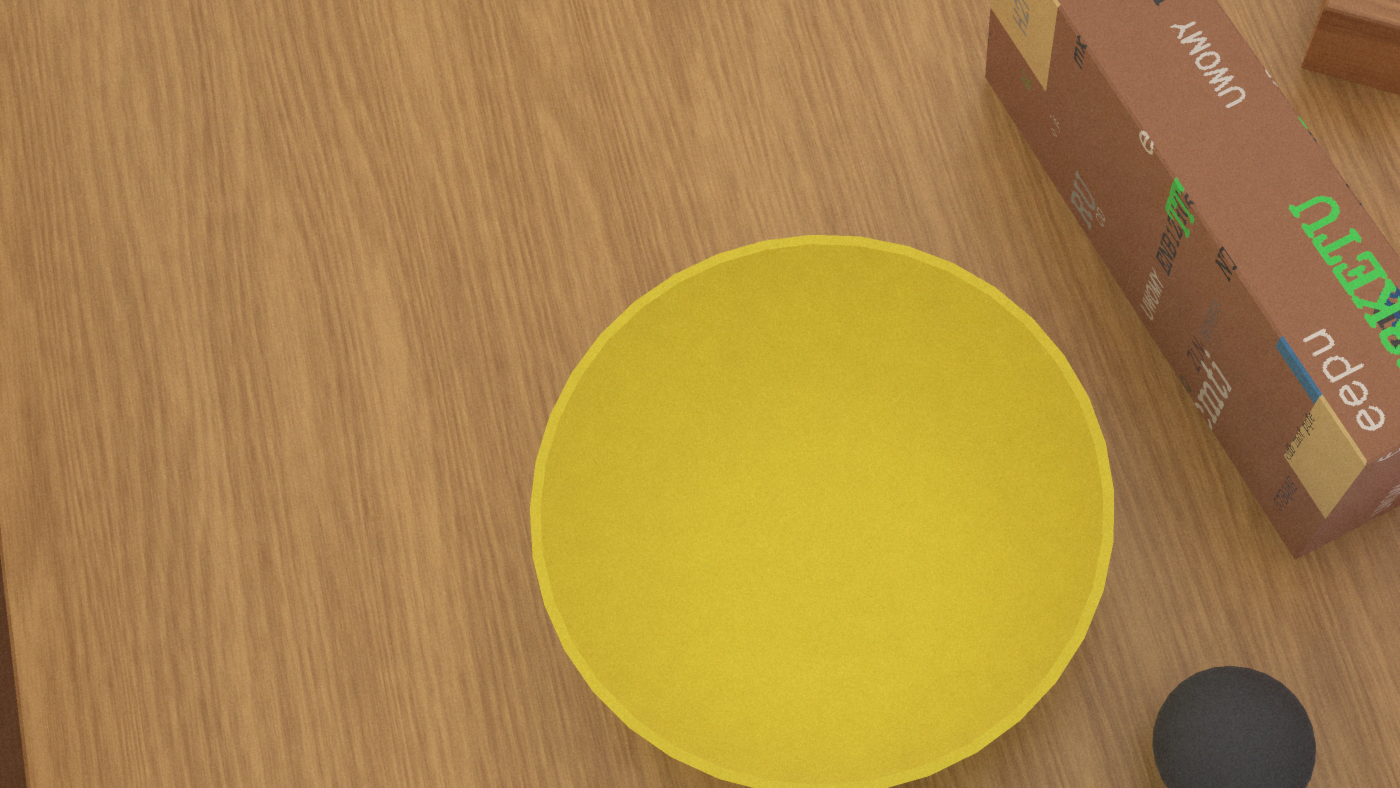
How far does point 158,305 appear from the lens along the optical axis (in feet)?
2.015

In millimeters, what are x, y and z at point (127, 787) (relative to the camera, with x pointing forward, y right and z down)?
(560, -171, 118)

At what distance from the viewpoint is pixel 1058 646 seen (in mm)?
502

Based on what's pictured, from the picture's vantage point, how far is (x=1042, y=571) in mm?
530

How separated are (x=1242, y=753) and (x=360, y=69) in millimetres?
360

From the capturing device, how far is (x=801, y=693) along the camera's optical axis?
54.1 centimetres

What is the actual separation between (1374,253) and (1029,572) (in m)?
0.129

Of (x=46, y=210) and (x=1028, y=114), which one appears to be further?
(x=46, y=210)

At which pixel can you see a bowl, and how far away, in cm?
(822, 514), 56.2 cm

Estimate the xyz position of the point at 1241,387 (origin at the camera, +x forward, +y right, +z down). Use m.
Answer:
(0.520, 0.150, -0.002)

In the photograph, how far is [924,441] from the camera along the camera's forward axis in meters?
0.566

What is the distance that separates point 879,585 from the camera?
55.3cm

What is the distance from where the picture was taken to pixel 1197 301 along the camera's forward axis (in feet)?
1.707

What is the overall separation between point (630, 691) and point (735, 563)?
0.201ft

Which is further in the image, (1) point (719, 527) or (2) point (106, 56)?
(2) point (106, 56)

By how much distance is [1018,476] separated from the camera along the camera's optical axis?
546 millimetres

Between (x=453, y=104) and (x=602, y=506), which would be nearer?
(x=602, y=506)

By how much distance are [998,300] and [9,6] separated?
369mm
